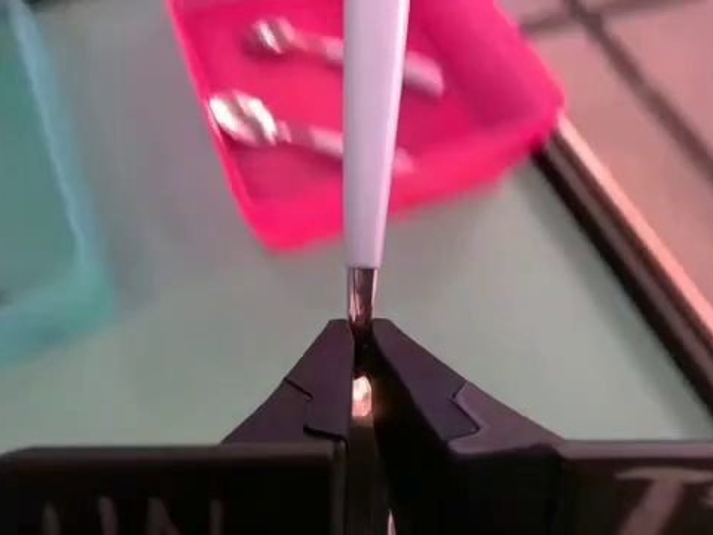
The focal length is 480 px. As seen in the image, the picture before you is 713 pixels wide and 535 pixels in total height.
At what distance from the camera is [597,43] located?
1.629 meters

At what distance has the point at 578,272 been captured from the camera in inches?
11.73

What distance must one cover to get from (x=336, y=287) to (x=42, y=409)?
17.1 centimetres

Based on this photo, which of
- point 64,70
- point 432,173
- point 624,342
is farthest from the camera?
point 64,70

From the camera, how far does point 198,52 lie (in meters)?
0.354

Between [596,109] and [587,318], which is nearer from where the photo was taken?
[587,318]

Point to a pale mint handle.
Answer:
[372, 119]

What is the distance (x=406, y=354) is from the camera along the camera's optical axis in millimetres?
88

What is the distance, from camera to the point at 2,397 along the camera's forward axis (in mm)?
244

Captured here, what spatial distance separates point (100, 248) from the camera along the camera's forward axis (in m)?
0.282

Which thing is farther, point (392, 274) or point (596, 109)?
point (596, 109)

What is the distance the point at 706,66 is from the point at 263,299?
6.224 feet

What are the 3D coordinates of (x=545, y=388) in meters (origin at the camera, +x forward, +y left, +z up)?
(0.267, -0.101, -0.065)

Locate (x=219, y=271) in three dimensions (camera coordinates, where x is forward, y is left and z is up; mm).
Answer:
(284, 82, -2)

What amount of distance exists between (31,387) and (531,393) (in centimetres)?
26.8

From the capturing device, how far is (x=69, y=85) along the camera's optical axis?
0.334 metres

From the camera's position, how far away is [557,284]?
294 mm

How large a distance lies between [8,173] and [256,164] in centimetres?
16.1
